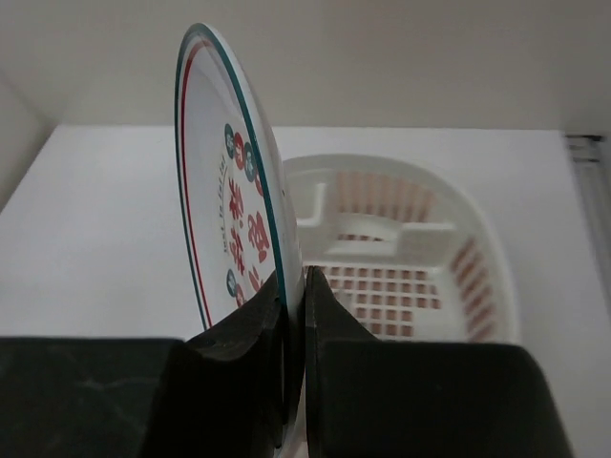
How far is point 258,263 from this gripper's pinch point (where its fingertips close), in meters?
0.042

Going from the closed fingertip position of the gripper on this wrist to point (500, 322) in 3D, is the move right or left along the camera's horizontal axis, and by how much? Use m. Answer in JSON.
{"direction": "right", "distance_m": 0.203}

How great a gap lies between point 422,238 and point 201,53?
409 mm

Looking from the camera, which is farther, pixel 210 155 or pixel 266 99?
pixel 266 99

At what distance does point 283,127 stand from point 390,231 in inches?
13.18

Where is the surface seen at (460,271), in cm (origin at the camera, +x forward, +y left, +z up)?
(51.4, -20.2, -6.2)

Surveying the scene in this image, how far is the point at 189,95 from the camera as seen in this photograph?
209mm

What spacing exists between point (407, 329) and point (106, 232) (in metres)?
0.561

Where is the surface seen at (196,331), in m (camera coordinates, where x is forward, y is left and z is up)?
(0.577, 0.182, -0.163)

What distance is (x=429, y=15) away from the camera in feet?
1.776

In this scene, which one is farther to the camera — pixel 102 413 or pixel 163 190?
pixel 163 190

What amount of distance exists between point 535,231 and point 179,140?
1.873 feet

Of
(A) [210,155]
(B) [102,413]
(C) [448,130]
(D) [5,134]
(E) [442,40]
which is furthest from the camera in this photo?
(D) [5,134]

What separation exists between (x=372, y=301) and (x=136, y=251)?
422 mm

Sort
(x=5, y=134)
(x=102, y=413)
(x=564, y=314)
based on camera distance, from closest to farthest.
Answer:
(x=102, y=413) < (x=564, y=314) < (x=5, y=134)

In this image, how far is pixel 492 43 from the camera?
56.5 cm

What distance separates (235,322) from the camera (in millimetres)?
87

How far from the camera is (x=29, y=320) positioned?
2.025 feet

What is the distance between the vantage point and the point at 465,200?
0.453 meters

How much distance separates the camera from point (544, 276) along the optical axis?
557 millimetres

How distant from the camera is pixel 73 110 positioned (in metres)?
0.832

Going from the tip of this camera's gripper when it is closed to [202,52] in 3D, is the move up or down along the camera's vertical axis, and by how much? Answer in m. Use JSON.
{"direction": "up", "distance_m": 0.101}

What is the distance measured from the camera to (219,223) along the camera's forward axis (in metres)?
0.236

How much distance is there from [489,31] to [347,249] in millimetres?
387

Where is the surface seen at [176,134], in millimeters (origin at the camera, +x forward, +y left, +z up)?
(236, 87, 58)

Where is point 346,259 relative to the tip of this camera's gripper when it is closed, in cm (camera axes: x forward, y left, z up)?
(43.9, -5.6, -3.2)
